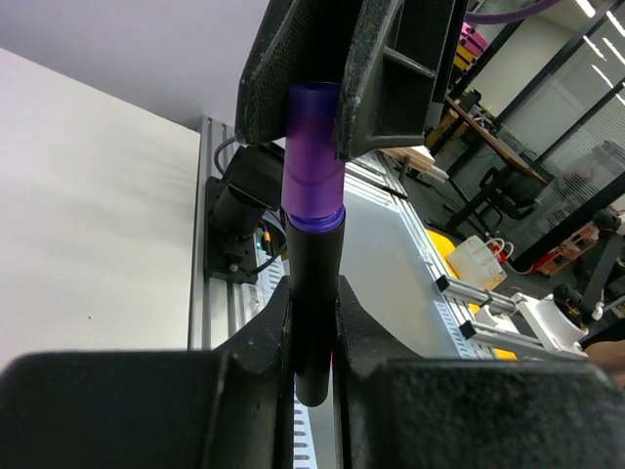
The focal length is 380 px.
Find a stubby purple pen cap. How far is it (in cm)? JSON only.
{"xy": [313, 181], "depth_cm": 9.7}
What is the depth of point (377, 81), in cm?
8.8
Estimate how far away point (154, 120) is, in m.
0.639
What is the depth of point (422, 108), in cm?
13.3
